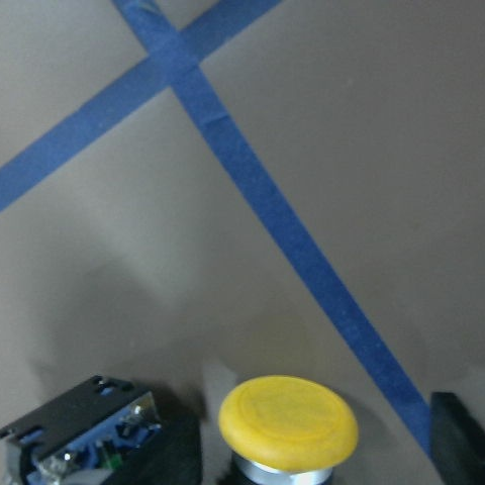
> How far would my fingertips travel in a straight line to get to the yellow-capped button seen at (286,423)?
3.5 centimetres
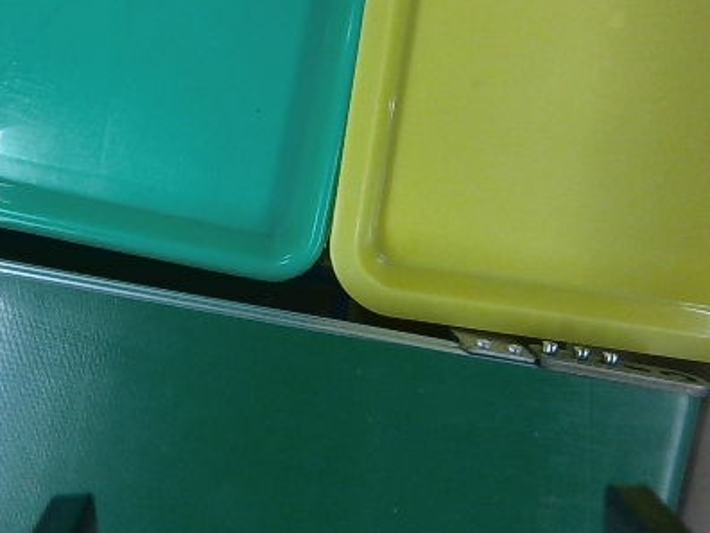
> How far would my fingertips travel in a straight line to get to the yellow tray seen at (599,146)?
33.0 centimetres
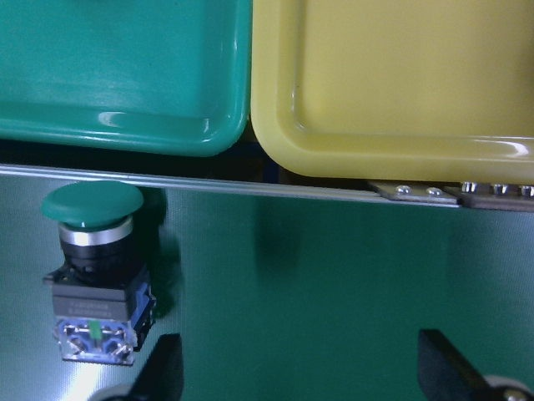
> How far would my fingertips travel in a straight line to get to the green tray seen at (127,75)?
18.1 centimetres
